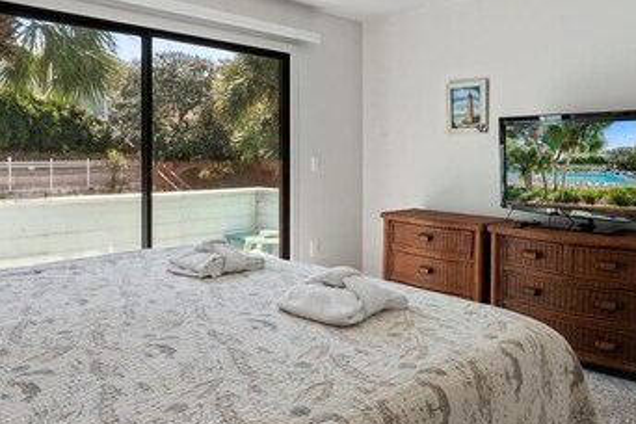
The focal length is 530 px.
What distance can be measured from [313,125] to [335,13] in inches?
39.1

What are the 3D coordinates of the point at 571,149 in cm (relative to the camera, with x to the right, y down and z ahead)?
(154, -39, 331)

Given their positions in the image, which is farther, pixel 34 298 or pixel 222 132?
pixel 222 132

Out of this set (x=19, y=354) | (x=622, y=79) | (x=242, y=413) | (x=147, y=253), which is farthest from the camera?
(x=622, y=79)

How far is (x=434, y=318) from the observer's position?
169 centimetres

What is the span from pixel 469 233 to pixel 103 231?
240cm

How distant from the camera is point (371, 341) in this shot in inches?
59.2

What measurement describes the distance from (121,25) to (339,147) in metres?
2.10

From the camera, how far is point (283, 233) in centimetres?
442

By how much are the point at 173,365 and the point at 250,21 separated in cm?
302

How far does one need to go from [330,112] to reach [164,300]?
9.95ft

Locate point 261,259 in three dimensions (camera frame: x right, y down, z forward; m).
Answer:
(-0.26, 0.21, 2.45)

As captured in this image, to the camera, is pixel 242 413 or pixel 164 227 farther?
pixel 164 227

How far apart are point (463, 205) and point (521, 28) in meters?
1.36

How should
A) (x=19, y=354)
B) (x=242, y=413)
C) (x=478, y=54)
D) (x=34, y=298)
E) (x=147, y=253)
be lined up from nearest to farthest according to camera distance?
1. (x=242, y=413)
2. (x=19, y=354)
3. (x=34, y=298)
4. (x=147, y=253)
5. (x=478, y=54)

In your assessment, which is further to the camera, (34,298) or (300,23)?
(300,23)

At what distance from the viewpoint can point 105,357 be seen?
135cm

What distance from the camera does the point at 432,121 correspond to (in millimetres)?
4352

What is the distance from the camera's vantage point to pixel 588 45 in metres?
3.55

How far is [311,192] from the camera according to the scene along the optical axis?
4.49m

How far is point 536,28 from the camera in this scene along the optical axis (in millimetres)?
3756

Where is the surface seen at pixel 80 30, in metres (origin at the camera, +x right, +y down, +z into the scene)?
(-1.46, -1.12, 3.16)

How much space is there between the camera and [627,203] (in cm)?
313
